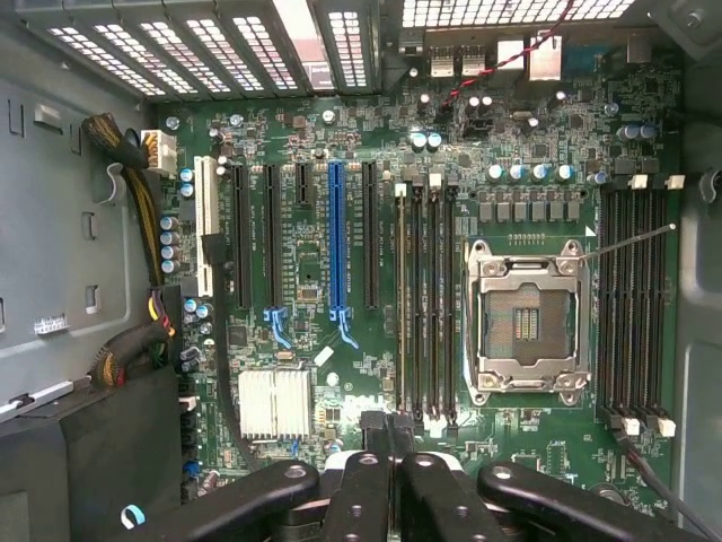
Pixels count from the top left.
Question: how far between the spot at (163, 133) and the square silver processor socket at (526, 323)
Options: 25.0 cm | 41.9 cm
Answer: 25.0 cm

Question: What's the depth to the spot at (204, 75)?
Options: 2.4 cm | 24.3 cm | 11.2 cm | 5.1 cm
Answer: 24.3 cm

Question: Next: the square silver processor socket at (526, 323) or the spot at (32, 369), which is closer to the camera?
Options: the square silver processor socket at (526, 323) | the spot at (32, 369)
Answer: the spot at (32, 369)

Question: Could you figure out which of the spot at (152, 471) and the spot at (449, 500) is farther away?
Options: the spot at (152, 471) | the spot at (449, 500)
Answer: the spot at (152, 471)

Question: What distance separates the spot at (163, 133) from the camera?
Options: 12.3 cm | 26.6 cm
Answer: 26.6 cm

